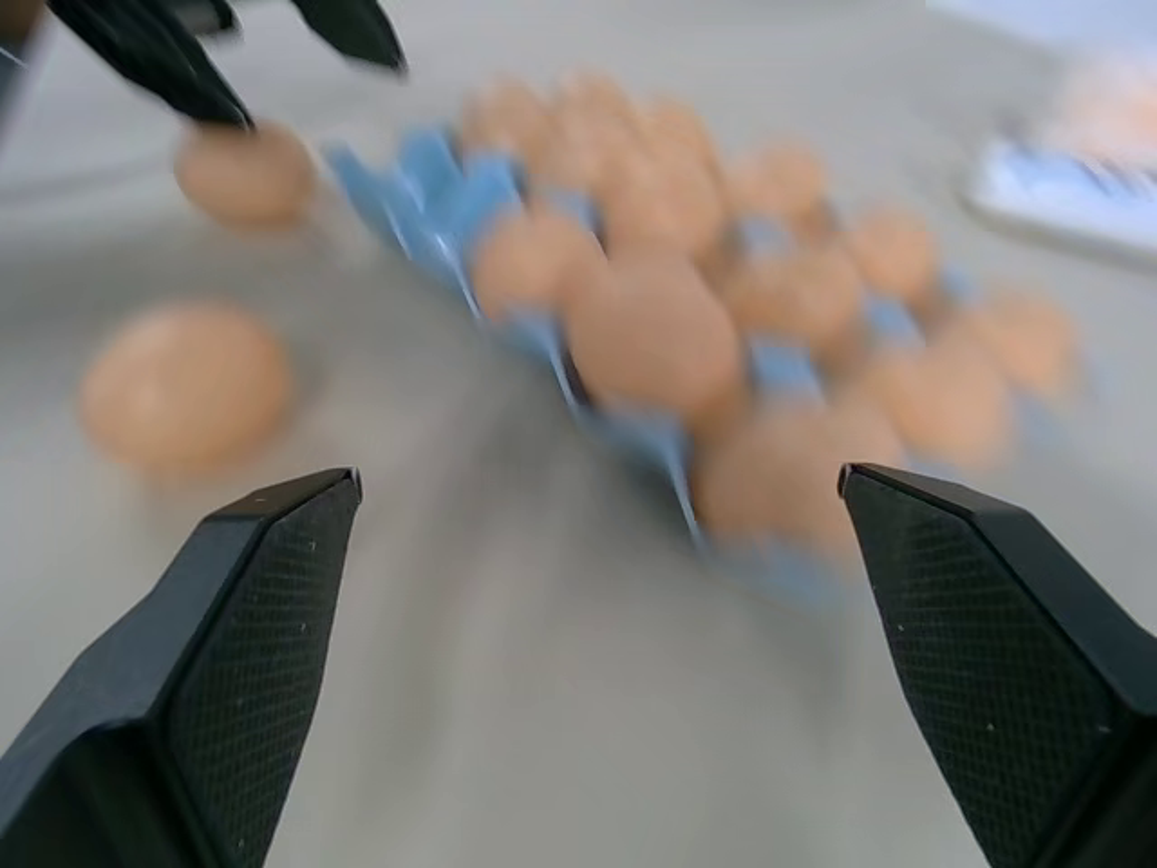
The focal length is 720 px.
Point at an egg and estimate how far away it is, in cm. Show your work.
Pixel: (190, 387)
Edge pixels: (150, 312), (219, 467)
Size in the image = √((219 − 150)² + (467 − 312)²) = 170 px
Real size ≈ 4.4 cm
Distance from the camera = focal length × real size / size in the image = 720 × 4.4 / 170 = 18.6 cm
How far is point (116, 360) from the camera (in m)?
0.18
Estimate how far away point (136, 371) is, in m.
0.17
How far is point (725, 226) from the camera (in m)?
0.25
